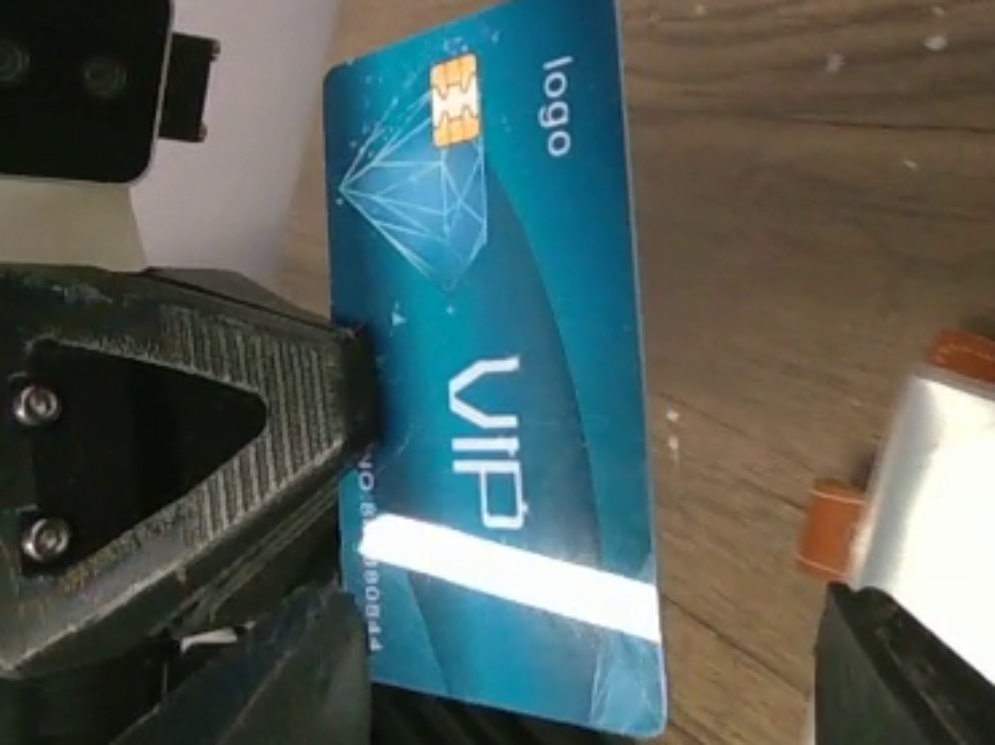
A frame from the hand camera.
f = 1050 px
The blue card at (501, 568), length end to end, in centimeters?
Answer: 8.4
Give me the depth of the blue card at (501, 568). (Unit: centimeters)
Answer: 12.6
